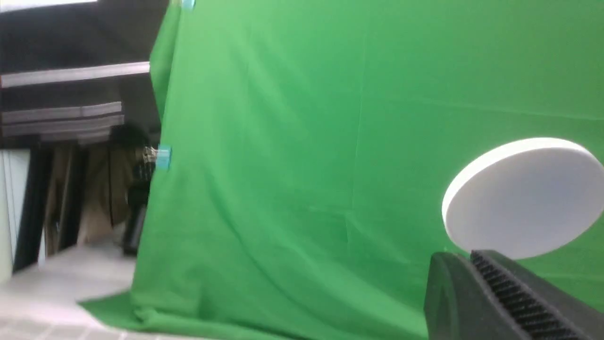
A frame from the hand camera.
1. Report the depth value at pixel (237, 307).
Approximately 668 millimetres
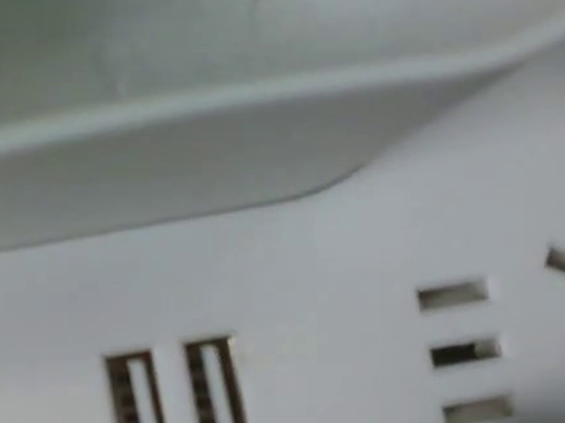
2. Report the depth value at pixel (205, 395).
Approximately 124 millimetres
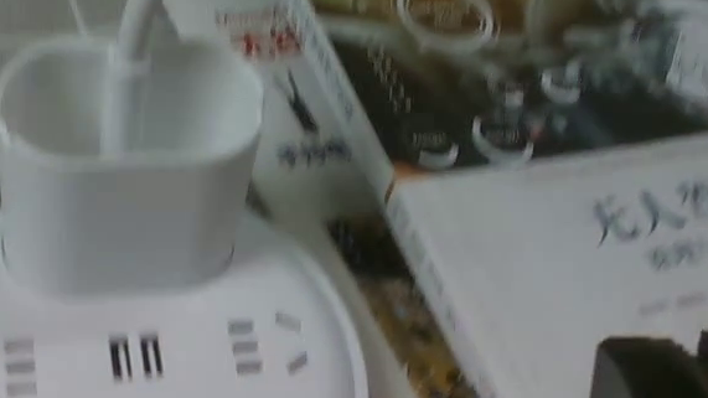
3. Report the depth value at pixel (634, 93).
Approximately 409 millimetres
